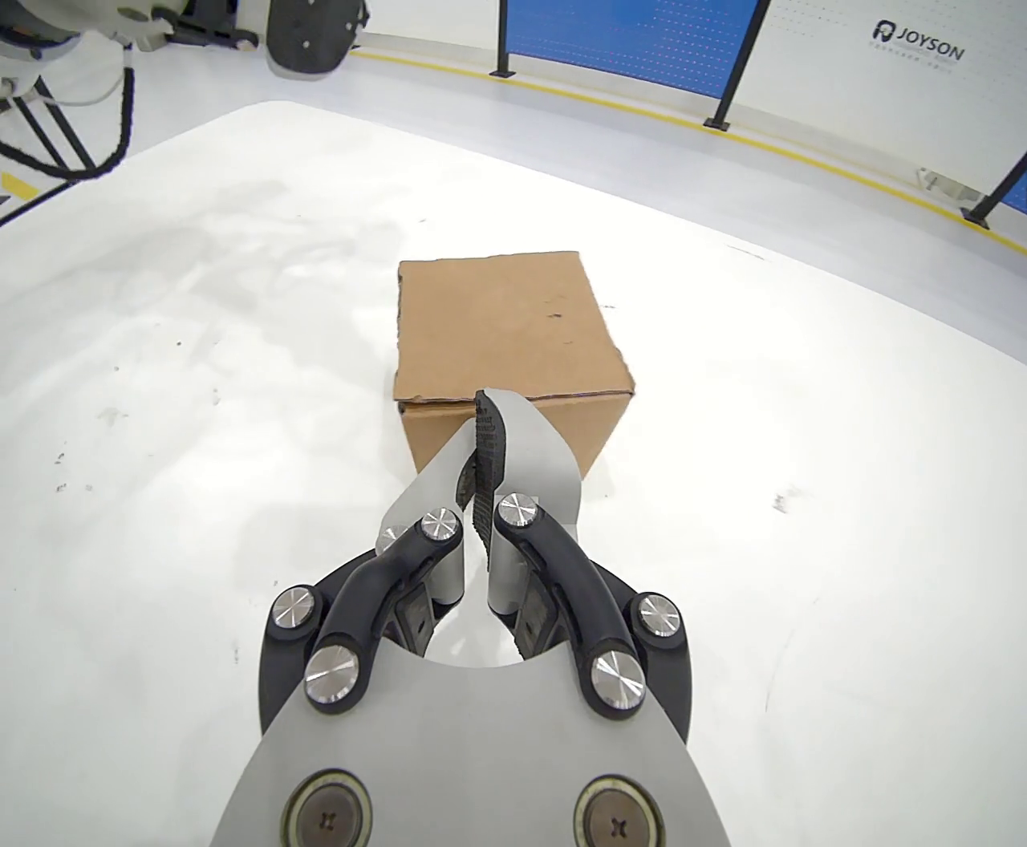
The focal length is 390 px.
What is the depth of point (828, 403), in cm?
22.1
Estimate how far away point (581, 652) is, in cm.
6.0
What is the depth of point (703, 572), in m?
0.173
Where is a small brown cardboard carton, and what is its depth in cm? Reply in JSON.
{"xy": [507, 328], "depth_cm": 14.4}
